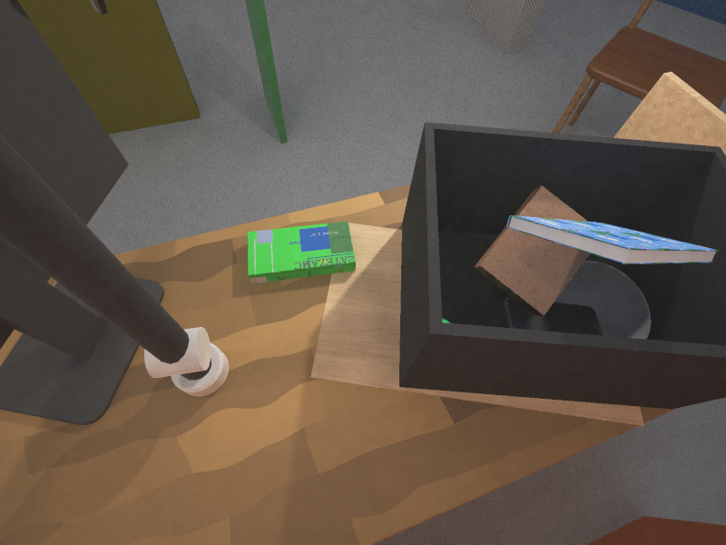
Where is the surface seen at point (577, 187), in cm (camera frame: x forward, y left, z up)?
(55.4, -32.8, 13.0)

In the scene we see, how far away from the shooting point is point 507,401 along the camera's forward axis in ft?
1.720

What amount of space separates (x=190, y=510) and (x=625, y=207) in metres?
0.761

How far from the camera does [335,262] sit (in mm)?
595

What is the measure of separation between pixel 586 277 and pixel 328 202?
3.660ft

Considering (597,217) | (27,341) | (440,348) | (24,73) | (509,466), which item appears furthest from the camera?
(597,217)

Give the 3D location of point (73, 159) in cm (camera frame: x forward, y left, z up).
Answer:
(47.1, 37.5, 14.7)

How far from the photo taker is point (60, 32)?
1.312 metres

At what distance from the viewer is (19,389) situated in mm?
495

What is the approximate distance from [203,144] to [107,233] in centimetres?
57.2

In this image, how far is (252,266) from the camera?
583 millimetres

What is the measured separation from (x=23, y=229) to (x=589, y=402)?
65.5 cm

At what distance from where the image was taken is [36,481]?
1.480ft

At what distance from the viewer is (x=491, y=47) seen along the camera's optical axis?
2.189 meters

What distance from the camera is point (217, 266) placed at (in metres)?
0.615

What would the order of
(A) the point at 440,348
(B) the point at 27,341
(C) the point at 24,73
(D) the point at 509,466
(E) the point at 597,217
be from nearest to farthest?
(A) the point at 440,348 → (C) the point at 24,73 → (D) the point at 509,466 → (B) the point at 27,341 → (E) the point at 597,217

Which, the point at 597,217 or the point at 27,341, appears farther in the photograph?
the point at 597,217

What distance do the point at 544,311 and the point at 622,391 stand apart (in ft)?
0.440

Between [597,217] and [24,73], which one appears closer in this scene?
[24,73]

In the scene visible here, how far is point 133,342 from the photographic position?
0.534 metres

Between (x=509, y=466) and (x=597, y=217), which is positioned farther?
(x=597, y=217)

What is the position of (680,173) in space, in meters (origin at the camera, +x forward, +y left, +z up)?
(0.518, -0.453, 0.141)

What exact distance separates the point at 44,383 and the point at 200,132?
1.495 metres
